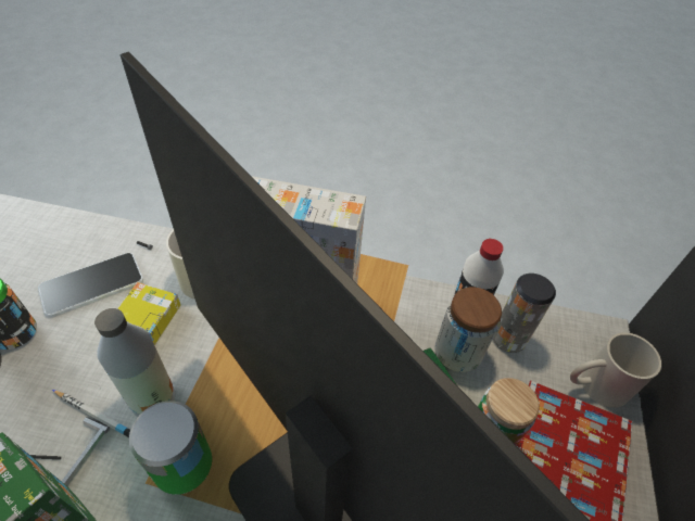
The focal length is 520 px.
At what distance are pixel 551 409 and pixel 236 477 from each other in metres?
0.42

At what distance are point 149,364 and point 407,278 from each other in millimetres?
430

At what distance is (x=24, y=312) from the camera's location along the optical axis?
28.82 inches

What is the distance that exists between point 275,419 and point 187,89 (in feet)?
7.25

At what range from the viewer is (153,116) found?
419mm

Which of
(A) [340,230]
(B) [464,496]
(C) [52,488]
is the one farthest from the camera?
(A) [340,230]

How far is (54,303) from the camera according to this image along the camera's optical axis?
791 mm

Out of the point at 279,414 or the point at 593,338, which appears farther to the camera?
the point at 593,338

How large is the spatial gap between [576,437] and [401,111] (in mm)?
2045

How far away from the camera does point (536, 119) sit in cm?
249.1

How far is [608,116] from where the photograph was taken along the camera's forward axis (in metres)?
2.54

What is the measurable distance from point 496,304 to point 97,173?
6.275ft

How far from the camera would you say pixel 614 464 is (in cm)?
65.3

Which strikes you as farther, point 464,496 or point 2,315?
point 2,315

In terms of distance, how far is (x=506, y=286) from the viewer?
182.7cm

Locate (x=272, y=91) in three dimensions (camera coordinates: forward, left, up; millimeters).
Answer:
(2541, 371, 829)

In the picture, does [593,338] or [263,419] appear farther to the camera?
[593,338]

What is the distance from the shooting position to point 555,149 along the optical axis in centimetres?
234.9

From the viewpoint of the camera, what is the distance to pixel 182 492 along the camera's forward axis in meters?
0.62

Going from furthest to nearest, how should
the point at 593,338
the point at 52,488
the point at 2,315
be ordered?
1. the point at 593,338
2. the point at 2,315
3. the point at 52,488

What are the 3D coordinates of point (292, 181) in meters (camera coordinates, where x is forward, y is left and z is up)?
(2.126, 0.225, 0.323)

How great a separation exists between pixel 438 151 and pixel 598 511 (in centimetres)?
186.0

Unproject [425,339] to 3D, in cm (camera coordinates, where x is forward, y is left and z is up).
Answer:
(79.0, -11.9, -12.0)
